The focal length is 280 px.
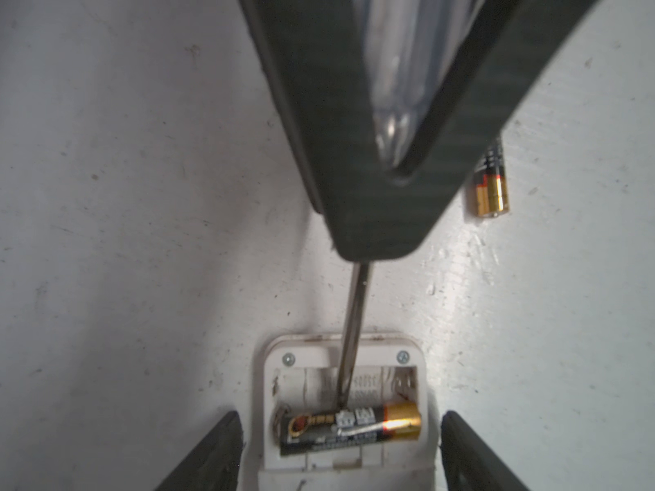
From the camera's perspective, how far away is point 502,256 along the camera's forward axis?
10.1 cm

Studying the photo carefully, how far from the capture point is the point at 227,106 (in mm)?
108

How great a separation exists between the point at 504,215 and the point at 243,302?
10.2 centimetres

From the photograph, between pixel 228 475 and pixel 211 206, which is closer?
pixel 228 475

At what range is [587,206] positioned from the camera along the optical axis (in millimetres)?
104

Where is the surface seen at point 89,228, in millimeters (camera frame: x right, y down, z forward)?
(-84, -5, 103)

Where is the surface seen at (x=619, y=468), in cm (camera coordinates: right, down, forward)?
(10.8, 7.7, 9.1)

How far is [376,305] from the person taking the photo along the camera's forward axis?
10.0cm

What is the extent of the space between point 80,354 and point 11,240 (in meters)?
0.04

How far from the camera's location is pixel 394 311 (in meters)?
0.10

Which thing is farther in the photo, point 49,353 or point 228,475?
point 49,353

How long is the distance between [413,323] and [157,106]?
0.12 m

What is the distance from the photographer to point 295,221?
4.05 inches

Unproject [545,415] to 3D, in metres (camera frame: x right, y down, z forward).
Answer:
(0.080, 0.058, 0.094)

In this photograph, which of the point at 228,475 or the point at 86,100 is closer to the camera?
the point at 228,475

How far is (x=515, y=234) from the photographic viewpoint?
4.03 inches

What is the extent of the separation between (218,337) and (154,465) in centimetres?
4.6

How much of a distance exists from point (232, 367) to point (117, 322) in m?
0.04

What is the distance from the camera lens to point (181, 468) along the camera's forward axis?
0.213ft

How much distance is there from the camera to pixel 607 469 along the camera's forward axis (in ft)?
0.30

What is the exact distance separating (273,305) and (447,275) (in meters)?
0.07
